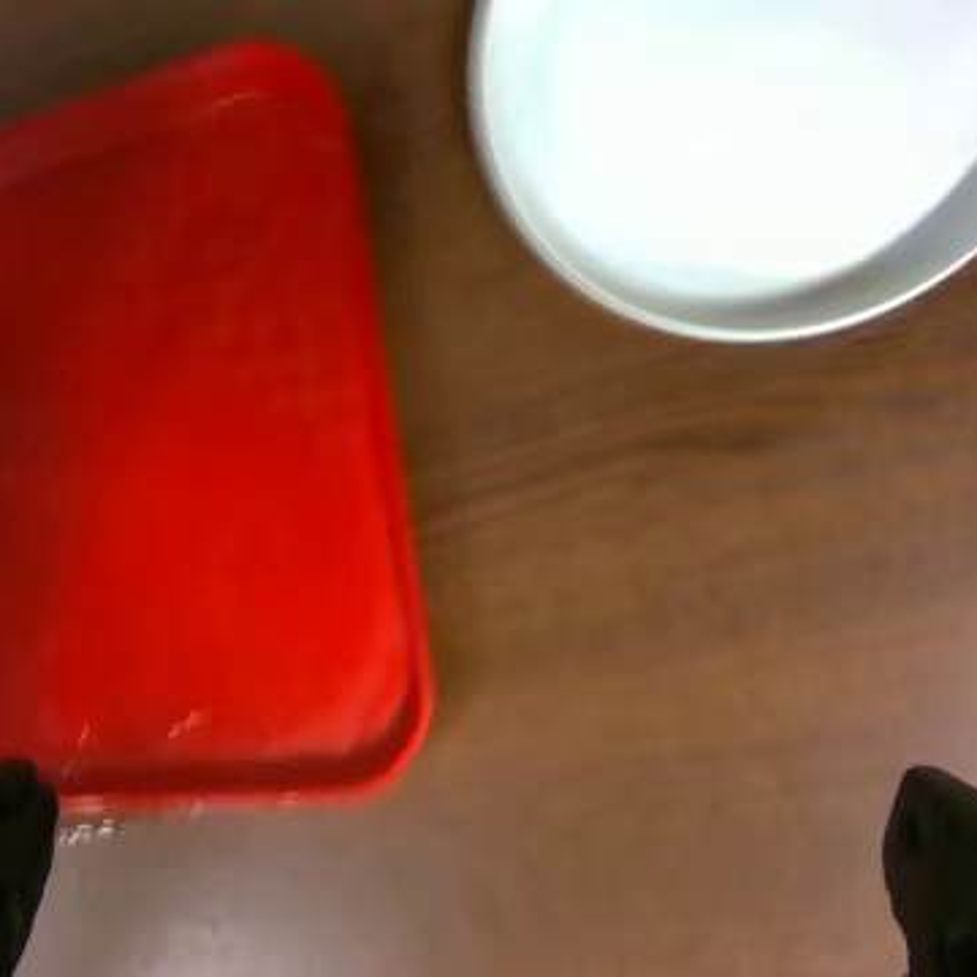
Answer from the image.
Relative to where the gripper currently aims, the white plate seen at (763,158) lies 101 mm right and 48 mm up.
